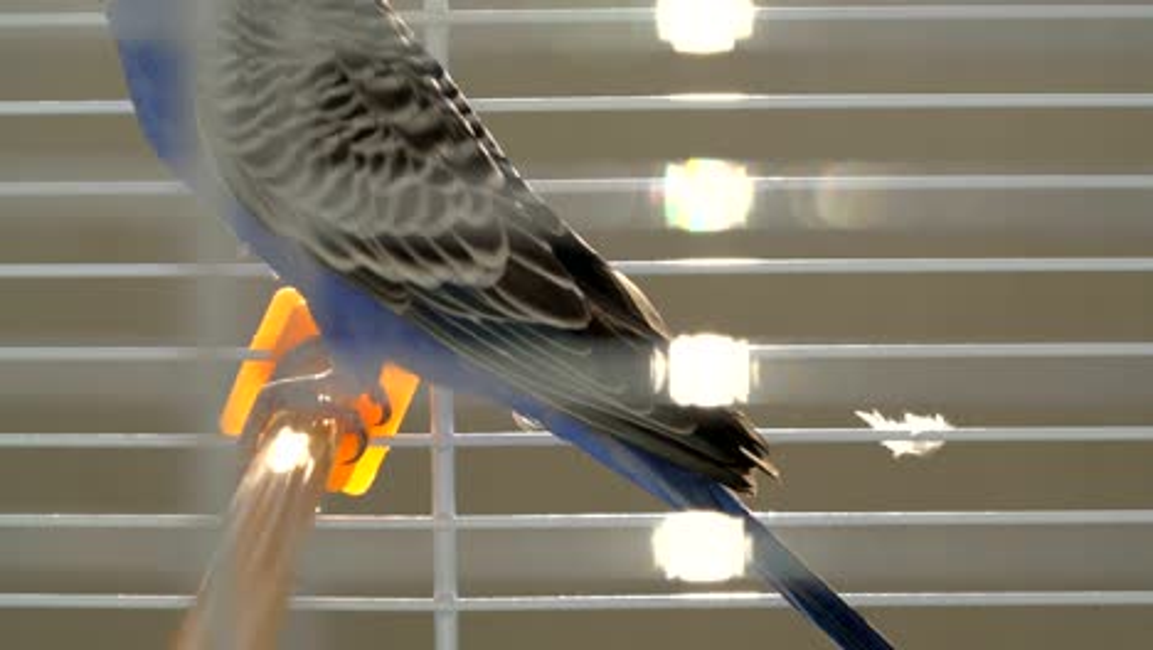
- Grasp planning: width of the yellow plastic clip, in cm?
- 2.4 cm
